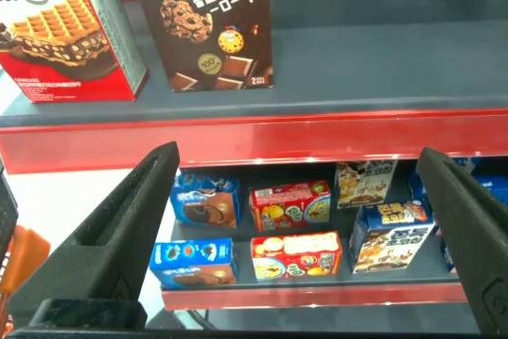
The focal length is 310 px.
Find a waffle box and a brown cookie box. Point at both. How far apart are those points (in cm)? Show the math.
Waffle box: pixel (62, 47), depth ≈ 21.8 cm
Brown cookie box: pixel (212, 42), depth ≈ 22.7 cm
Difference across the image ≈ 10.7 cm
Depth difference = 22.7 − 21.8 = 0.9 cm
Total distance = √(difference across the image² + depth difference²) = √(10.7² + 0.9²) = 10.7 cm
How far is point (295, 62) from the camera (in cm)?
28.2
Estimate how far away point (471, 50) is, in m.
0.28
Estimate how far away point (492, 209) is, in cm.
9.1
